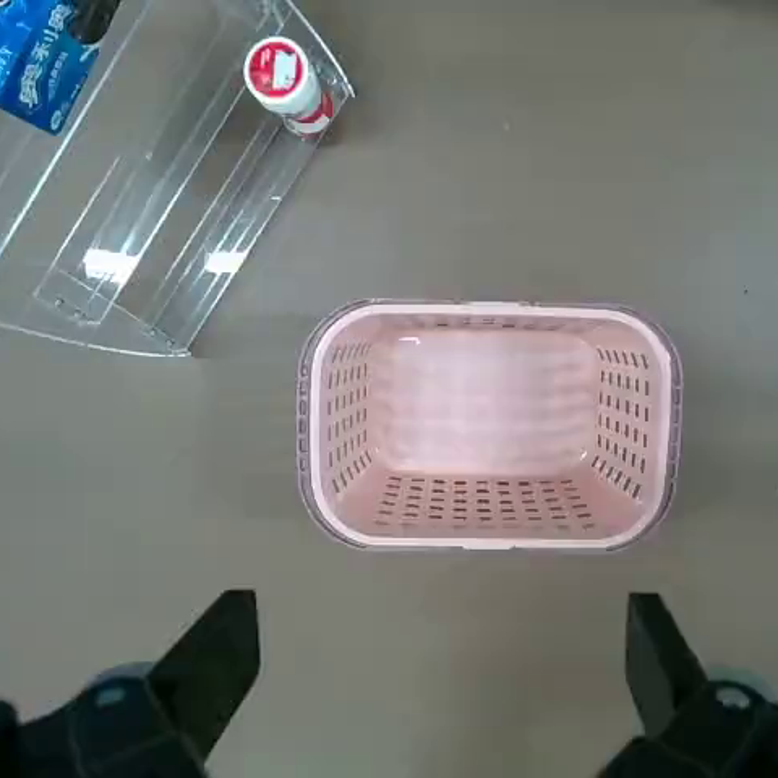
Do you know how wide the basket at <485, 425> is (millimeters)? 198 millimeters
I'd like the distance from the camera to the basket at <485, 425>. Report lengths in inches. 26.2 inches
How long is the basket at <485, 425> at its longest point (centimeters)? 30.1 centimeters
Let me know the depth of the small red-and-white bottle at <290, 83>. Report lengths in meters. 0.511 meters
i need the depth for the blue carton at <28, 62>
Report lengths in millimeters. 383 millimeters
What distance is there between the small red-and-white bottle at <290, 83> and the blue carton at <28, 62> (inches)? 7.3 inches
